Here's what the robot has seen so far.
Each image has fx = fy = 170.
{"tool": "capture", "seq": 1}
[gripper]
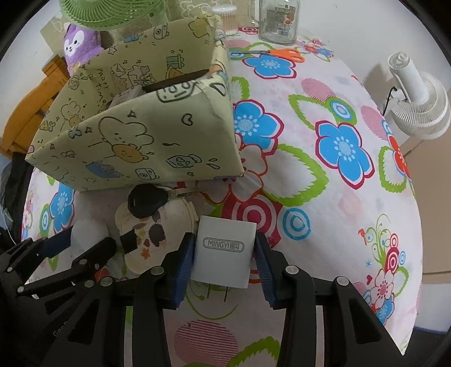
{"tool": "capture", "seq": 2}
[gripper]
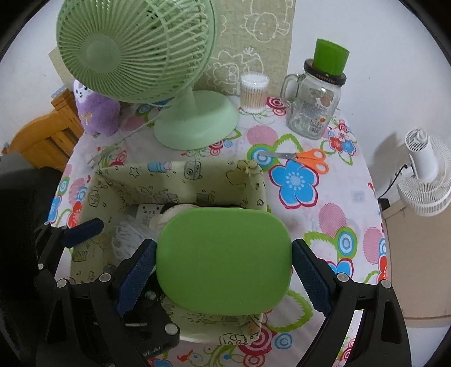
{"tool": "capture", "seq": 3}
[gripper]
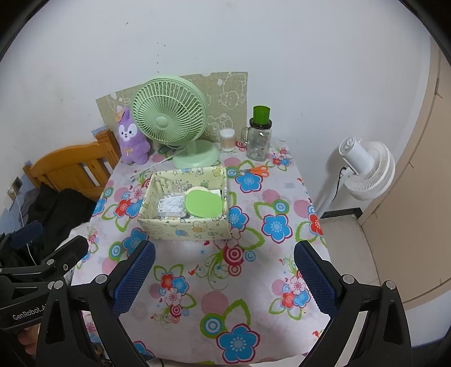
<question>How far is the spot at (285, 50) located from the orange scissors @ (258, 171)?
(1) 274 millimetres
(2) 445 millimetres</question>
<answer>2</answer>
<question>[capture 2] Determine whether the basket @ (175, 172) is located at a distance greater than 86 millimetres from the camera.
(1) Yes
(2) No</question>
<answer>1</answer>
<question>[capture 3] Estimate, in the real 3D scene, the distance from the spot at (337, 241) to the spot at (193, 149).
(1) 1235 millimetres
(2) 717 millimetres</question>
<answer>1</answer>
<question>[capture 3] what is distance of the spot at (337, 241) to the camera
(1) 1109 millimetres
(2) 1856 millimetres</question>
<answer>1</answer>
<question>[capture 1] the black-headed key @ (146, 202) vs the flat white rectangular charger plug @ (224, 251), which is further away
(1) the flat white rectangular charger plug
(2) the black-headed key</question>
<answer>2</answer>
